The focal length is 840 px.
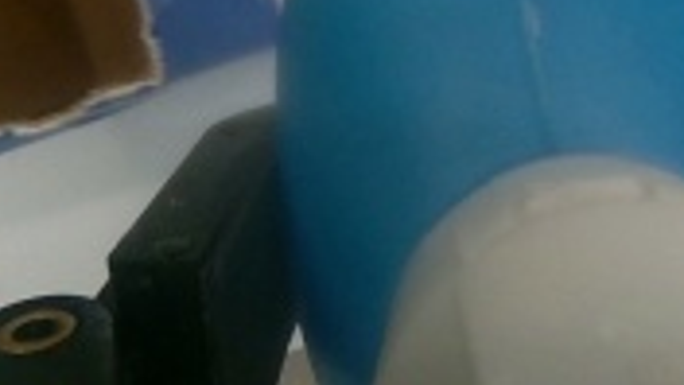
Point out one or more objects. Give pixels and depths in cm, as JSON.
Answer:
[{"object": "bottle", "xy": [518, 68], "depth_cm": 7.8}]

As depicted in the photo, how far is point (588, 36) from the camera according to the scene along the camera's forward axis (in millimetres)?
79

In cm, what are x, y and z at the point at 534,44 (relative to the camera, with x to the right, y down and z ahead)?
(1.9, -1.4, 7.9)

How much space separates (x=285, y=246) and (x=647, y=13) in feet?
0.15

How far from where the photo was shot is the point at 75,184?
43.1cm

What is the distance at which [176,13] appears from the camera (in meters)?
0.25

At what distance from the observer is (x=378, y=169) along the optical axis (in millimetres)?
83

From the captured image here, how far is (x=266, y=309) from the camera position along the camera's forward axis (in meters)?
0.09

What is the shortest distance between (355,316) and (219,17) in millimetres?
225

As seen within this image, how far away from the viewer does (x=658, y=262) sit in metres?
0.06

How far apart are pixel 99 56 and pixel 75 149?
5.2 cm

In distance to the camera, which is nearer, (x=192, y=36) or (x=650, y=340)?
(x=650, y=340)

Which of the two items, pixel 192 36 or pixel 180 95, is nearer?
pixel 192 36

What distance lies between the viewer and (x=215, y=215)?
0.08 m

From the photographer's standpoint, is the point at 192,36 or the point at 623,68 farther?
the point at 192,36

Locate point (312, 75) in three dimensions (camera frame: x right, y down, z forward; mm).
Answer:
(-3, -13, 92)

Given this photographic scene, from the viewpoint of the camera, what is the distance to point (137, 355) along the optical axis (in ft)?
0.26

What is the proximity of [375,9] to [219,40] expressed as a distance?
0.20 metres
